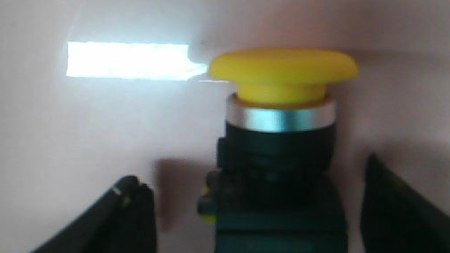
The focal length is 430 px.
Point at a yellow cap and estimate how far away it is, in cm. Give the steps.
Position in the image: (272, 76)
Opposite edges: (215, 77), (353, 77)
Apparent size = 353 - 215 = 138 px
Physical size ≈ 3.5 cm
Depth = focal length · physical size / apparent size = 430 · 3.5 / 138 = 10.9 cm
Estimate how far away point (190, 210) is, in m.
0.141
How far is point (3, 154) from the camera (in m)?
0.139
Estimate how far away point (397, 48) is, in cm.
13.6
